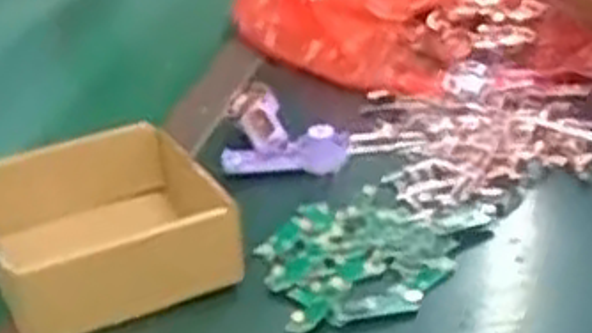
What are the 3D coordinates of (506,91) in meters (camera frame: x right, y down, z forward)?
(0.170, -0.061, 0.936)

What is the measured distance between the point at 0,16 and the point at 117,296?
596 mm

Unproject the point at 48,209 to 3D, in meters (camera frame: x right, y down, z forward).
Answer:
(-0.164, 0.029, 0.814)

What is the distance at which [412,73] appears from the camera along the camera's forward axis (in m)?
0.959

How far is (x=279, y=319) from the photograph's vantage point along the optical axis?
2.302 feet

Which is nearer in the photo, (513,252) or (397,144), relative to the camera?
(513,252)

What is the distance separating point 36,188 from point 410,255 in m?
0.257

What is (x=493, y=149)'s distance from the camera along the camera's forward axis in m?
0.836

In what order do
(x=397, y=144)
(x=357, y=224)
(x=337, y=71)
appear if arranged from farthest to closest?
(x=337, y=71) → (x=397, y=144) → (x=357, y=224)

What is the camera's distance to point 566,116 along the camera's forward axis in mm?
904

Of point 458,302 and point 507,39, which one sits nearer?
point 458,302

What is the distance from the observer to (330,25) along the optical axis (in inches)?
39.41

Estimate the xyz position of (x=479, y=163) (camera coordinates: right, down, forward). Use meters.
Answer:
(0.130, -0.002, 0.824)

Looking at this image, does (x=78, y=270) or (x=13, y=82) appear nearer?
(x=78, y=270)

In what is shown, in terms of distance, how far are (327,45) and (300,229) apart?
264mm

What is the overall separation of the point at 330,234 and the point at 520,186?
14.9 cm

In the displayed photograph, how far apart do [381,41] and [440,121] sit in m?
0.142

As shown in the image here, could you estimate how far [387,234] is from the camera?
76.6cm

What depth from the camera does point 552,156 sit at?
84.6 cm

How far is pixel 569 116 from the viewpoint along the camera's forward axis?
90.3 cm

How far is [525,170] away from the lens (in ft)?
2.718

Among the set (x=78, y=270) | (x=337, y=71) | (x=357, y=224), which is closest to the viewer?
(x=78, y=270)

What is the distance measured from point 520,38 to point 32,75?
1.434 ft
